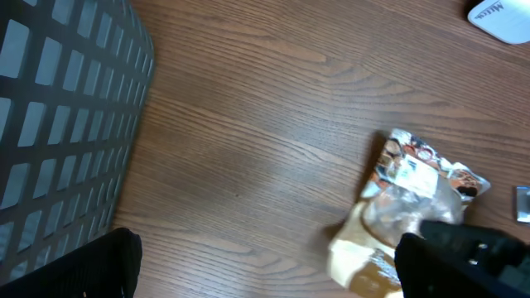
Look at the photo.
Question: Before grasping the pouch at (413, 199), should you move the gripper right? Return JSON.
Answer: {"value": true}

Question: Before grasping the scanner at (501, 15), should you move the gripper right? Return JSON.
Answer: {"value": true}

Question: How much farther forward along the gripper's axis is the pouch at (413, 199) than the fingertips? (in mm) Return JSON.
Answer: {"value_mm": 212}

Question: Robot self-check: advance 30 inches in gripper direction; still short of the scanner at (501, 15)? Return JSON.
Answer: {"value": false}

